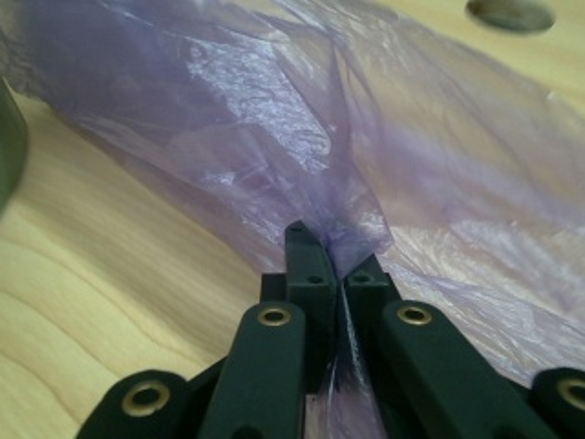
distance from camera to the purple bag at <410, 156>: 6 in
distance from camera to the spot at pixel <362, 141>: 6 in
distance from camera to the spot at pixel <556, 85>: 8 in
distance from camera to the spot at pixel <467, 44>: 8 in
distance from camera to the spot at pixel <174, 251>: 5 in
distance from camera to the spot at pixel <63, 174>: 6 in
